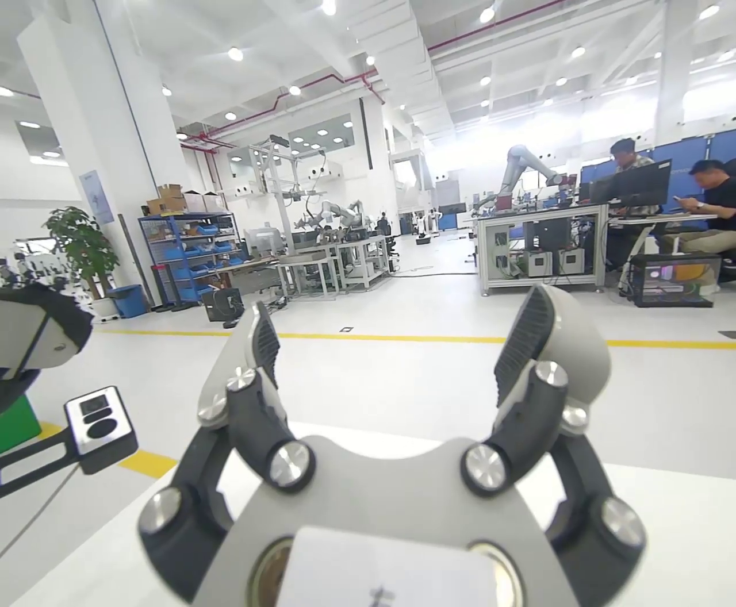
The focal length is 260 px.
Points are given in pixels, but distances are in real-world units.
The estimated distance from the point at (x=198, y=295) to the point at (x=420, y=146) is 20.0 feet.
In camera coordinates, the point at (x=598, y=49) has a depth of 16.3 feet.
The range from the camera to the point at (x=420, y=146) is 22.3 feet.
